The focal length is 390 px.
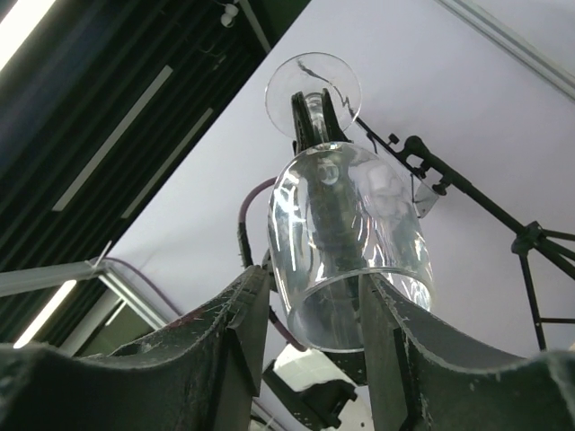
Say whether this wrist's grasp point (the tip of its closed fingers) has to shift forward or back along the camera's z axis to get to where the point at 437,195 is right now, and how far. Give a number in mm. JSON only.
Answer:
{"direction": "forward", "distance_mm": 502}

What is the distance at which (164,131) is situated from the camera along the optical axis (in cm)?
280.7

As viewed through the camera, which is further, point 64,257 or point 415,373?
point 64,257

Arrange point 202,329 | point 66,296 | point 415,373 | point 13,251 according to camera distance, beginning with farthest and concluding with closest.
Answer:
point 66,296 > point 13,251 > point 202,329 > point 415,373

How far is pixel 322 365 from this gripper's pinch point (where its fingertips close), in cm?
32.0

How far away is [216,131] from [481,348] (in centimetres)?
94.2

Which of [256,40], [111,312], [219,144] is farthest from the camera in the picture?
[111,312]

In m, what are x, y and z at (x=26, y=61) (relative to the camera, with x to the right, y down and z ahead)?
(-1.087, -0.645, 1.716)

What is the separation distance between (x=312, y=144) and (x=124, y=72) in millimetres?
2238

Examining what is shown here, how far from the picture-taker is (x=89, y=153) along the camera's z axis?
2394 millimetres

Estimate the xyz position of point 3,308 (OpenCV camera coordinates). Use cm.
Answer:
(-180.3, 59.3, 261.3)

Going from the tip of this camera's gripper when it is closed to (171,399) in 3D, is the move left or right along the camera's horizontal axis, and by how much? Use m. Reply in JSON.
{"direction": "left", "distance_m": 0.025}

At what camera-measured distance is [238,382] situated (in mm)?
94

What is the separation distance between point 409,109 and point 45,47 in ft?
5.367

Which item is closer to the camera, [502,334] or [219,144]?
[502,334]

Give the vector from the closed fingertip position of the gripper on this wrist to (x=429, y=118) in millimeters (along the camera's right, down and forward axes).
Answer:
(312, -239, 702)

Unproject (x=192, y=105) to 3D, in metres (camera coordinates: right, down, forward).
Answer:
(-0.666, -0.781, 2.828)

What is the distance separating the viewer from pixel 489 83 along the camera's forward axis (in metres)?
0.827

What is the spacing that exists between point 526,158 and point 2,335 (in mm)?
3258

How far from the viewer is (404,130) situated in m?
0.860

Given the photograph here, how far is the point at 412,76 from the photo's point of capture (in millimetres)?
861

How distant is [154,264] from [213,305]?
940 millimetres

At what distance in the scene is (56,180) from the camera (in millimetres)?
2330

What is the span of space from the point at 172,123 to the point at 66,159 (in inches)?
29.97

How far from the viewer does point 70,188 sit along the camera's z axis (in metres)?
2.457

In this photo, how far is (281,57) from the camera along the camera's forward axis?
931mm

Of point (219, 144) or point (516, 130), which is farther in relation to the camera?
point (219, 144)
